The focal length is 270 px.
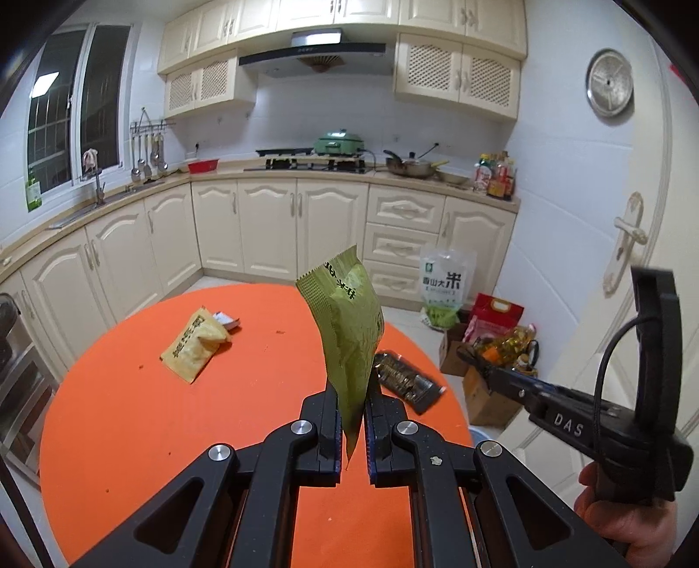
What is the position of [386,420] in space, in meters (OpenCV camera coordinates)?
(0.013, 0.042, 0.081)

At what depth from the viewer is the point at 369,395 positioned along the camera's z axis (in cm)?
9.6

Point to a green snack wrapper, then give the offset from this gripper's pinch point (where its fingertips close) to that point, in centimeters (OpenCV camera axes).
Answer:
(350, 327), offset (0.1, -2.3, -4.2)

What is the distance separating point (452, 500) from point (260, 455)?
49 millimetres

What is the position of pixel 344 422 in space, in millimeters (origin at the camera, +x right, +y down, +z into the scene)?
(-1, 45, 87)

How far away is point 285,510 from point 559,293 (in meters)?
1.136

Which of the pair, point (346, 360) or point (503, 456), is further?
point (346, 360)

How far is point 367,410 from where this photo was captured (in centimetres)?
8.9

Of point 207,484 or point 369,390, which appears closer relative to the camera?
point 207,484

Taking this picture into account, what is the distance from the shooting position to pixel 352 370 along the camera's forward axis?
0.294 feet

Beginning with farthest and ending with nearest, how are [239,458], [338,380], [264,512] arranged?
[338,380] → [239,458] → [264,512]

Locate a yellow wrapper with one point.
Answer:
(195,345)

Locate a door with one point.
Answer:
(625, 244)

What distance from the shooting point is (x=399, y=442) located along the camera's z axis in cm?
7.0

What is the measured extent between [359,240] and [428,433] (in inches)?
55.41

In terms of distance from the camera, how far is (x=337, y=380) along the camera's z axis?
0.281ft

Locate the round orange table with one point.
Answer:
(131,415)

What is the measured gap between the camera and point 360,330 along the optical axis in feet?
0.307

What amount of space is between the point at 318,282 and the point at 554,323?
3.644ft

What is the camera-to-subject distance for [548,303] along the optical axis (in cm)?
88.3

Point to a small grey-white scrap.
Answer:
(227, 320)

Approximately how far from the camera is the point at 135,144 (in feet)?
3.925
